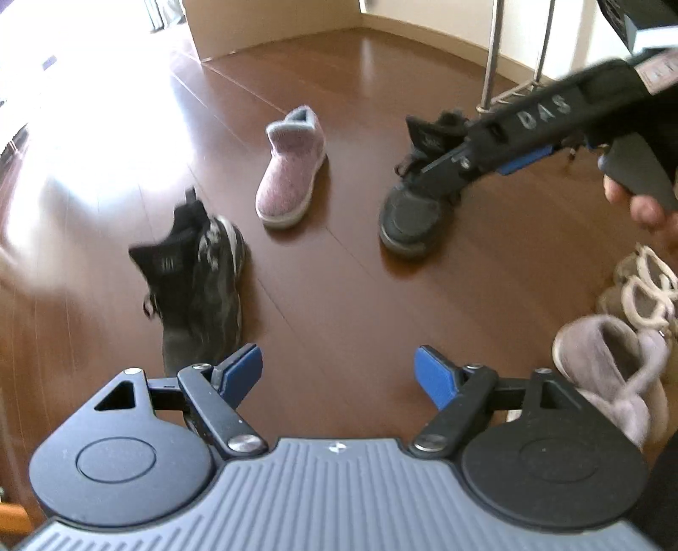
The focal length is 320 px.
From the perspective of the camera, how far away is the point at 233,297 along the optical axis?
425mm

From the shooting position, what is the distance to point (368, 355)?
0.390 meters

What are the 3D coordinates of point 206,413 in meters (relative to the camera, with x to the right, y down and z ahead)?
(-0.035, 0.034, 0.071)

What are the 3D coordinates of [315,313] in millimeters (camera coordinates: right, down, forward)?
(-35, 45, 425)

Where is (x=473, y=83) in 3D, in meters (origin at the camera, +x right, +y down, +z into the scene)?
(0.394, -0.592, 0.748)

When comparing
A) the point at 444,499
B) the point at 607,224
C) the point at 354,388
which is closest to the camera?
the point at 444,499

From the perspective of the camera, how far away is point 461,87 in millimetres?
733

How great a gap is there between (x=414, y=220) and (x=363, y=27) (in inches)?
50.95

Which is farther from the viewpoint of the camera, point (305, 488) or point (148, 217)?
point (148, 217)

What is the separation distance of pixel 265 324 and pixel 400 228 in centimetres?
23.0

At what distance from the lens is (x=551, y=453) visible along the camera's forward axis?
0.050m

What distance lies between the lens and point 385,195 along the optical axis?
0.523 meters

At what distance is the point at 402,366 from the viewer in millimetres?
379

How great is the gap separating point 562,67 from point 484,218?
0.724 meters

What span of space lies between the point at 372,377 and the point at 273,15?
1.556 m

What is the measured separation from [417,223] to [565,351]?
27.9 centimetres

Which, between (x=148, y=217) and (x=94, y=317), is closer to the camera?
(x=94, y=317)

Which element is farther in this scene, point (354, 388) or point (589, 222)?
point (589, 222)

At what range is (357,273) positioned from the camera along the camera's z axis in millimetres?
451

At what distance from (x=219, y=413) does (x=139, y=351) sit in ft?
1.490

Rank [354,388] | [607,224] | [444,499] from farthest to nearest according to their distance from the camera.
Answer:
[607,224] → [354,388] → [444,499]

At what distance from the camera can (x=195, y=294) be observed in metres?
0.376

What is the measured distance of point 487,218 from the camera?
48.4 centimetres
